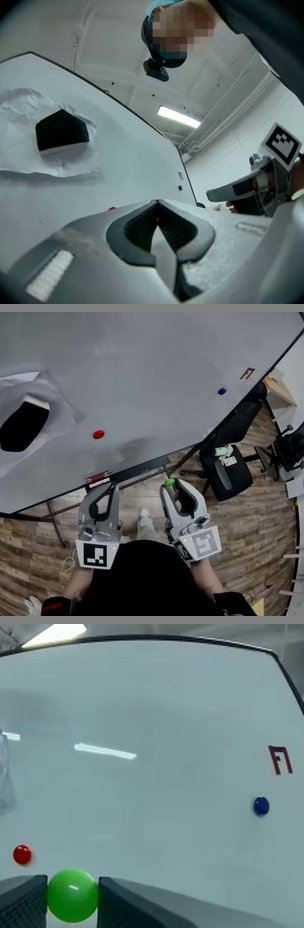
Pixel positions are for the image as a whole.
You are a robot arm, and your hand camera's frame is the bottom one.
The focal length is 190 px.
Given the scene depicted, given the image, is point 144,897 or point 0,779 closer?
point 144,897

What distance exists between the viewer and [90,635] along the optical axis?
2.099 meters

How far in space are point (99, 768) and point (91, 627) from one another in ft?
8.441

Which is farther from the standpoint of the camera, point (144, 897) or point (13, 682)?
point (13, 682)

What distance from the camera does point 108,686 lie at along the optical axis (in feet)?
1.191

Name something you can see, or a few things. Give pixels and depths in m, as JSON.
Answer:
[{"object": "whiteboard", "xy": [159, 790], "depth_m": 0.311}, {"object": "small round green magnet", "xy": [72, 894], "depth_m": 0.089}]

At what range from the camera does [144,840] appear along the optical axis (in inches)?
11.02

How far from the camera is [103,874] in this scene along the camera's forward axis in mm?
251

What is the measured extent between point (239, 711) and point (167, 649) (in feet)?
0.699

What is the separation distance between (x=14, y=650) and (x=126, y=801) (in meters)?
0.488

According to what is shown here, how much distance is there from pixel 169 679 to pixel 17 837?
41.3cm

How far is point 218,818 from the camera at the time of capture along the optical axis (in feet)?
1.038

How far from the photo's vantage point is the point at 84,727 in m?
0.322

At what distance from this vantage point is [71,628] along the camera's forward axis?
1.262 metres

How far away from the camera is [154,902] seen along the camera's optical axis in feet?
0.238

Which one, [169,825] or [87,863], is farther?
[169,825]

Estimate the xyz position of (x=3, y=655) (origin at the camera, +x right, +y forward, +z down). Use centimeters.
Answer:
(-35.8, 35.8, -33.5)

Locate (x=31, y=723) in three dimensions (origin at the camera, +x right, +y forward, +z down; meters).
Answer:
(-0.216, 0.305, -0.103)
